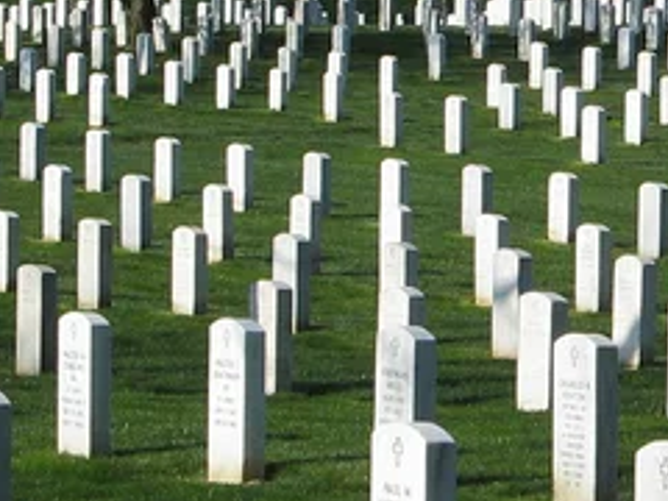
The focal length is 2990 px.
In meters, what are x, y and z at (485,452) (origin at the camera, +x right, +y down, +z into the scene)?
(0.77, 1.02, 15.13)

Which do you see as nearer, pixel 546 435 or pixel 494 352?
pixel 546 435

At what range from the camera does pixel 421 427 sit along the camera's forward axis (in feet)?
34.9

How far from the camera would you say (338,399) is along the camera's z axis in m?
17.2

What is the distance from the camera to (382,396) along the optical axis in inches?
584

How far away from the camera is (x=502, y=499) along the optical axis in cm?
1385

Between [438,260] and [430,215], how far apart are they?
2794 millimetres

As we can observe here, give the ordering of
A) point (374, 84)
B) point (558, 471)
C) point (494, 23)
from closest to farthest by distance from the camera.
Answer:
point (558, 471) → point (374, 84) → point (494, 23)

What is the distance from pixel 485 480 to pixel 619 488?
67cm

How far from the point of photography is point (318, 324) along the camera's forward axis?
20470 mm

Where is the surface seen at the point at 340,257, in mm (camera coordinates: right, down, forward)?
(55, 55, 23558)

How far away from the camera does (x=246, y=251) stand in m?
24.1

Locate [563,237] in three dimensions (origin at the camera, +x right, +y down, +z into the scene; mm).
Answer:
(1862, -102, 24212)

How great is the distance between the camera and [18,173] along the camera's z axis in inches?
1136

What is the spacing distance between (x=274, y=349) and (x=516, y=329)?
1.99 meters

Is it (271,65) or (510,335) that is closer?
(510,335)

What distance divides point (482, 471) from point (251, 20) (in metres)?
27.7

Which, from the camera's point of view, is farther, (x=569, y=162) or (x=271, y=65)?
(x=271, y=65)

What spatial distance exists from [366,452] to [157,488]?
1.30 metres

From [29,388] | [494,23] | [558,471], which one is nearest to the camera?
[558,471]

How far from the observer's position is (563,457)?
13.8 meters

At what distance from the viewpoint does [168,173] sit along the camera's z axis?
88.7 feet

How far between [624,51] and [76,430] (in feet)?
80.8
